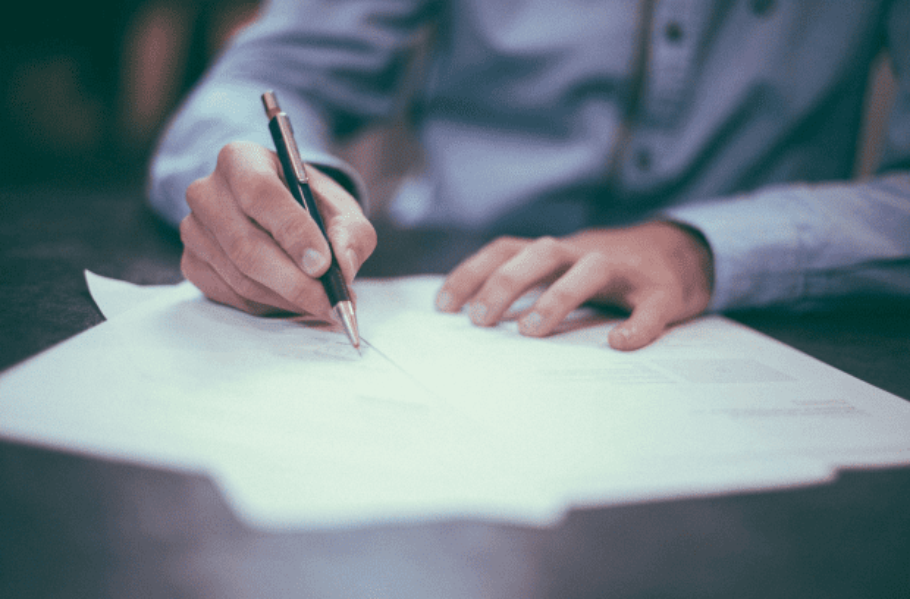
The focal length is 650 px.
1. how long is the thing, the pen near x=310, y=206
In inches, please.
About 5.2 inches
